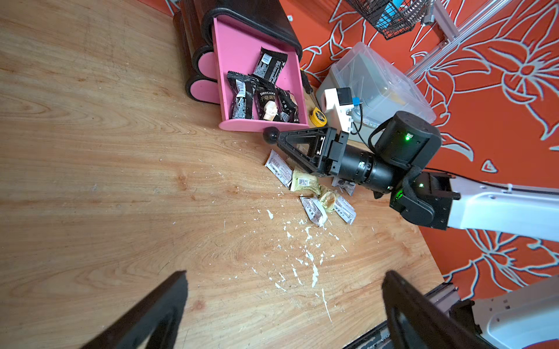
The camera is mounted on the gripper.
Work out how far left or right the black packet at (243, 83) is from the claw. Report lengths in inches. Left 2.5 inches.
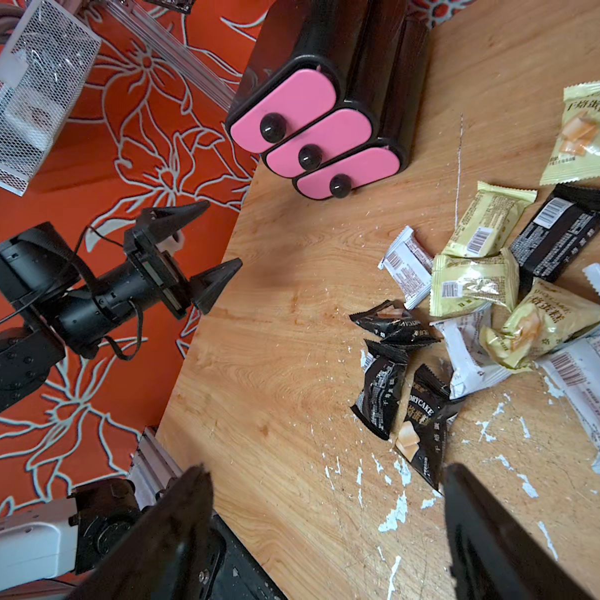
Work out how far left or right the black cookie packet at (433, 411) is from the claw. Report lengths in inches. Right 3.2 inches.
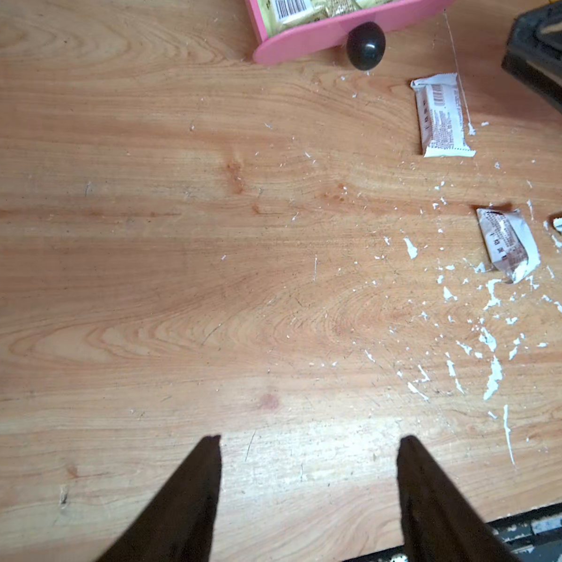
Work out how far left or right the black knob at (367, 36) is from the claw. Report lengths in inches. Right 1.9 inches.
